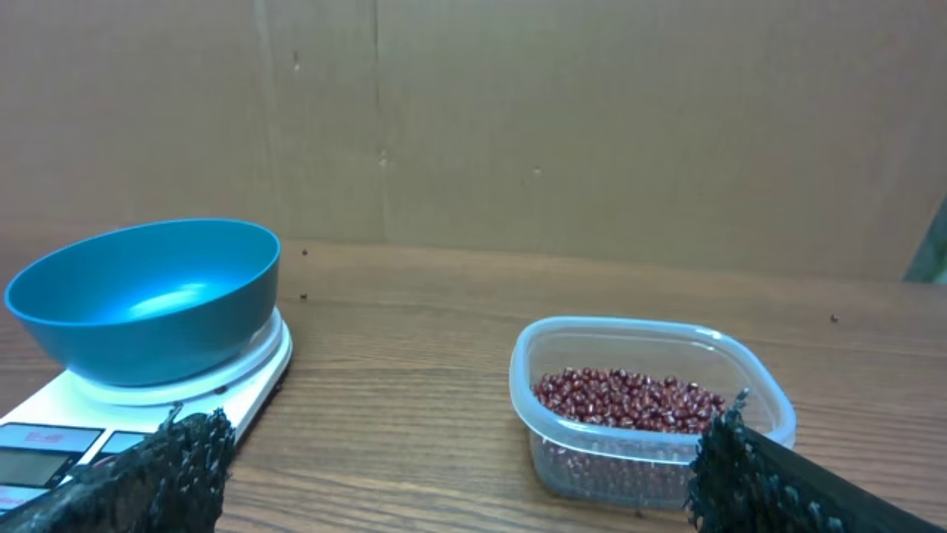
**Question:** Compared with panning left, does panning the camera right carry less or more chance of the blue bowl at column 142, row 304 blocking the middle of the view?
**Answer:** less

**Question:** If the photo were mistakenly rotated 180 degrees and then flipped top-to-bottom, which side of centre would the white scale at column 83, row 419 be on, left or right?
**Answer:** right

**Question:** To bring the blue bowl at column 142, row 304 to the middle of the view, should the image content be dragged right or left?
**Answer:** right

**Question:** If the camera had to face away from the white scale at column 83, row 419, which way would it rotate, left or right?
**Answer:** right

